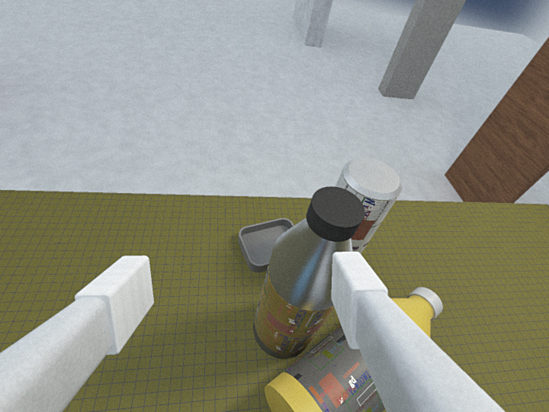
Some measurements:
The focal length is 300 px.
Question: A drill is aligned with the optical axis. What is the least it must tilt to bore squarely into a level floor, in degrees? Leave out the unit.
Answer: 43

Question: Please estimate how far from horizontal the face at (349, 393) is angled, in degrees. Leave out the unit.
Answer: 13

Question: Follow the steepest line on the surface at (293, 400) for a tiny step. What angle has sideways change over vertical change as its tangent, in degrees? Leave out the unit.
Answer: 67

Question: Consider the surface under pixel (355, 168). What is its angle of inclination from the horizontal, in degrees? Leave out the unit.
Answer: 0

